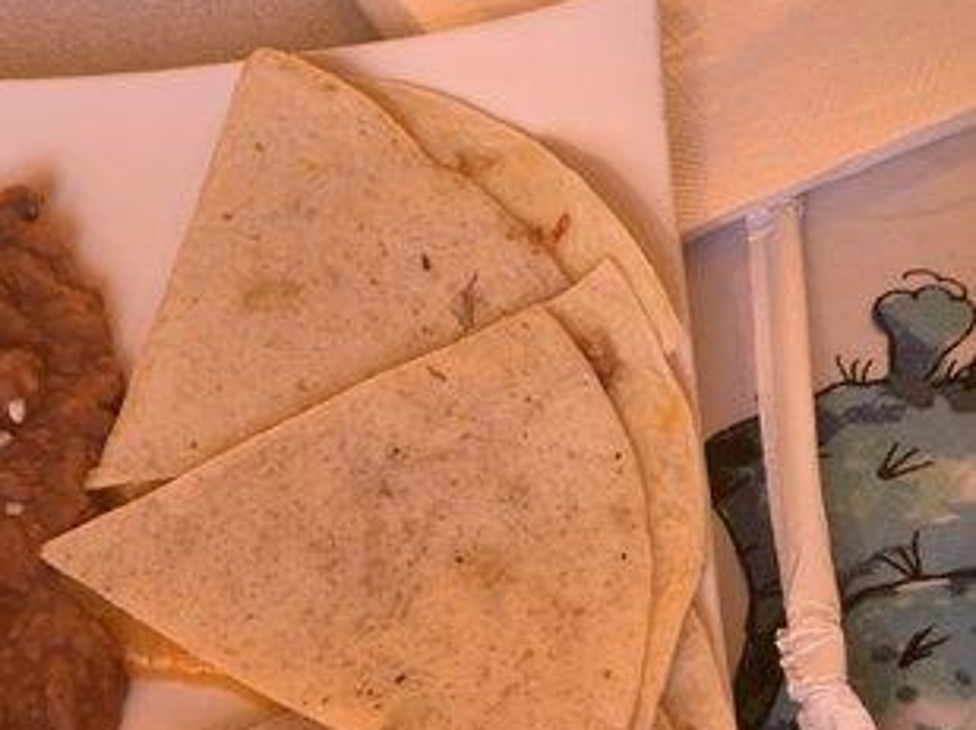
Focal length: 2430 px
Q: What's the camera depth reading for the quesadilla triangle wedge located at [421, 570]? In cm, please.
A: 45.1
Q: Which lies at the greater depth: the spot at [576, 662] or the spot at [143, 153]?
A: spot at [143, 153]
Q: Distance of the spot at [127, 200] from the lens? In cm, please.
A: 52.7
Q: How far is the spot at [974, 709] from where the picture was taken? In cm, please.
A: 43.2
